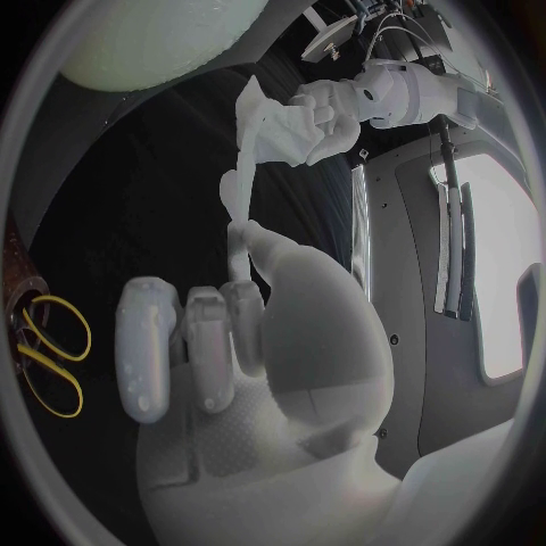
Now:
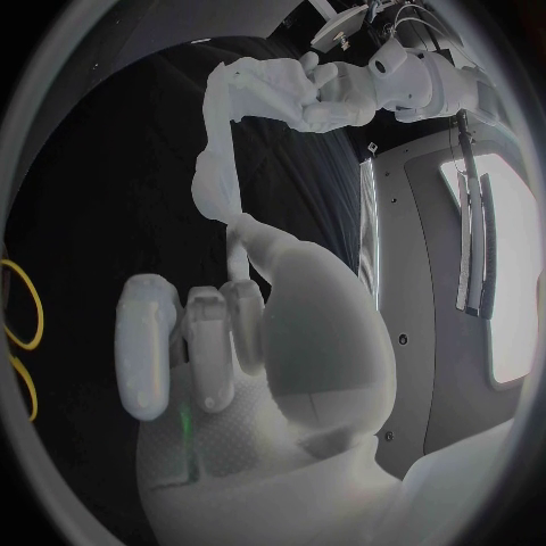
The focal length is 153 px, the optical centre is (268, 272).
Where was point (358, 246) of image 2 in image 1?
[350, 251]
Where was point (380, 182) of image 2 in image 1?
[371, 188]
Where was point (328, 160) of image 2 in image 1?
[319, 171]
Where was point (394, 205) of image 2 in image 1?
[384, 209]
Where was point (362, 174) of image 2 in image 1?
[354, 180]
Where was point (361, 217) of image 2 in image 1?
[352, 223]
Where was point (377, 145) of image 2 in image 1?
[367, 151]
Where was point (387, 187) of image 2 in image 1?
[378, 192]
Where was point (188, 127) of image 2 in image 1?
[186, 152]
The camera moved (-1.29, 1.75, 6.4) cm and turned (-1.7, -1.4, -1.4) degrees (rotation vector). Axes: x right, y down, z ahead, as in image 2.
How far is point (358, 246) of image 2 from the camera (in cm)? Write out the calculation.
Same point in image 1: (350, 251)
Lens distortion: too large to triangulate
Depth ≈ 164.5 cm
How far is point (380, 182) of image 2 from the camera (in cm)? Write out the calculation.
Same point in image 1: (371, 188)
Lens distortion: too large to triangulate
Depth ≈ 173.9 cm
